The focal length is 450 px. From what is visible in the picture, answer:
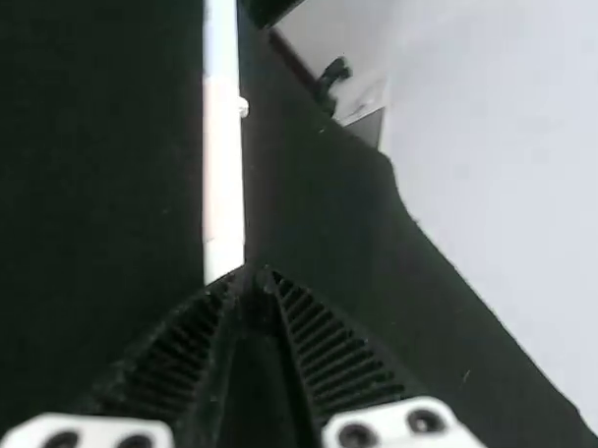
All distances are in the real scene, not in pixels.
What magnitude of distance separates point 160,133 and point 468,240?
2.220ft

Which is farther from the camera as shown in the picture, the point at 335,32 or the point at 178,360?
the point at 335,32

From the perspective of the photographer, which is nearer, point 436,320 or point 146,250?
point 146,250

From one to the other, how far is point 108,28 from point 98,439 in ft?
0.352

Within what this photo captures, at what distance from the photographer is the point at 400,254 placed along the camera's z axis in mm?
205

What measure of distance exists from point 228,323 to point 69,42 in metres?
0.084

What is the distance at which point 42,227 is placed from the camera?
0.098 meters

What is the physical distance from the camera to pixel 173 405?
8.4 centimetres

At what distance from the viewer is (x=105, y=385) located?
0.085 m

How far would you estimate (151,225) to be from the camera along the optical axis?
11.7 cm

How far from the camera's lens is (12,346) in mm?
87

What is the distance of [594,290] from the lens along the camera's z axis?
56.1cm

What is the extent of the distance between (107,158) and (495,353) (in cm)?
22.6

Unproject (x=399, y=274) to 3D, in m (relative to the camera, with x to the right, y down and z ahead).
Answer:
(0.045, 0.022, 0.199)

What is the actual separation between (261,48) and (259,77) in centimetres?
1.4

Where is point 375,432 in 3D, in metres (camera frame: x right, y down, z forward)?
(0.013, 0.035, 0.075)

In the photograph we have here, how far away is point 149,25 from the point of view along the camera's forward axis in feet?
0.449

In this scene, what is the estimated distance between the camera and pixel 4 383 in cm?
8.5

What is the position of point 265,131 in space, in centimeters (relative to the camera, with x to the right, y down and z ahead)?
(-1.2, -3.4, 16.1)

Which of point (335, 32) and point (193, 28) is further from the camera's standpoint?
point (335, 32)

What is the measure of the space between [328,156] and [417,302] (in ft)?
0.257

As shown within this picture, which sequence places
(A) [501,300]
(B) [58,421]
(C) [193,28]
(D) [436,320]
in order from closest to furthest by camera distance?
(B) [58,421] → (C) [193,28] → (D) [436,320] → (A) [501,300]

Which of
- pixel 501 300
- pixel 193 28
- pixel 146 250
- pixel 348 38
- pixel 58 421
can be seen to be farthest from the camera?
pixel 348 38
